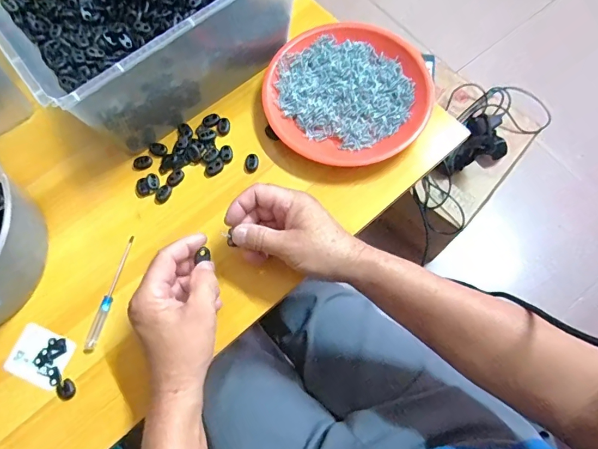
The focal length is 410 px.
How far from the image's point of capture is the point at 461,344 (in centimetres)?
35.6

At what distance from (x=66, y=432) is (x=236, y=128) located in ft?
1.196

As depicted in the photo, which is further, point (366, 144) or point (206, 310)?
point (366, 144)

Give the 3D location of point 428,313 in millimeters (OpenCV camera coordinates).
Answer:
(116, 79, 363)

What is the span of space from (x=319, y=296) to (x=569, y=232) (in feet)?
2.638

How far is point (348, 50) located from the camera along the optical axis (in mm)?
506

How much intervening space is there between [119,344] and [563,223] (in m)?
1.055

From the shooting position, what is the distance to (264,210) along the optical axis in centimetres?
41.0

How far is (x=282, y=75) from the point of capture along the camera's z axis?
495 millimetres

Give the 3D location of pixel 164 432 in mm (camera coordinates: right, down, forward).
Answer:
(-105, 163, 319)

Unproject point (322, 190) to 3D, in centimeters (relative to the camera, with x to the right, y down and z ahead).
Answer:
(2.7, -3.9, 47.2)

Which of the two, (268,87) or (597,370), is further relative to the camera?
(268,87)

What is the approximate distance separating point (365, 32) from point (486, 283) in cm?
84.1

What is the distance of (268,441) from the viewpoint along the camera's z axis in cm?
46.7

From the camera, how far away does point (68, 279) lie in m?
0.447

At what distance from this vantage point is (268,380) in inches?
20.05

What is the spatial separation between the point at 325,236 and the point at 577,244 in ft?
3.068

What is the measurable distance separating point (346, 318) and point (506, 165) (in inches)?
18.03

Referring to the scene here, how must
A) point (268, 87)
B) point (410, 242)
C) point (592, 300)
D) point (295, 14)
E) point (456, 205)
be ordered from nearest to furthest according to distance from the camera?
1. point (268, 87)
2. point (295, 14)
3. point (456, 205)
4. point (410, 242)
5. point (592, 300)

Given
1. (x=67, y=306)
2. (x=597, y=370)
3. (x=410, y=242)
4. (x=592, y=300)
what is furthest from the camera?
(x=592, y=300)

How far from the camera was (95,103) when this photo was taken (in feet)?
1.319

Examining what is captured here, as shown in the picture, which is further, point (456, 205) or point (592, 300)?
point (592, 300)

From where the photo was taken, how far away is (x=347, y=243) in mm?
380
